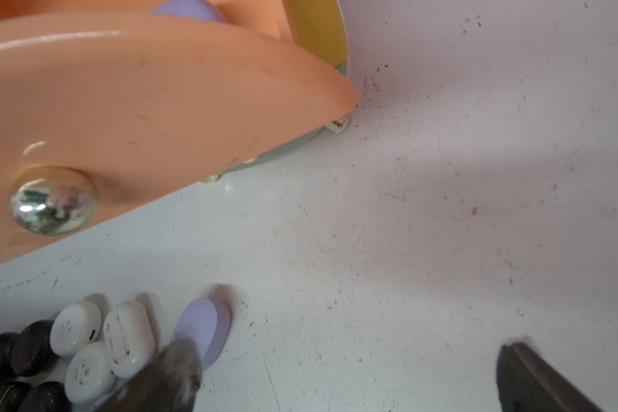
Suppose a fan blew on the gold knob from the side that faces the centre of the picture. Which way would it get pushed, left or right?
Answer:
left
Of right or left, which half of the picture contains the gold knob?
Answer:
left
